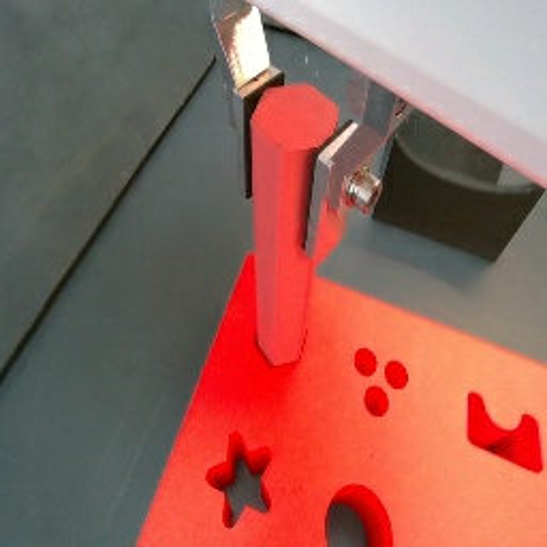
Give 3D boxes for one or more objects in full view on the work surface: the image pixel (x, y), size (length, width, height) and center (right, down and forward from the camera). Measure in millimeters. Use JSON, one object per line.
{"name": "red shape sorting board", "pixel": [291, 122], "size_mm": [30, 27, 181], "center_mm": [5, 13, 190]}

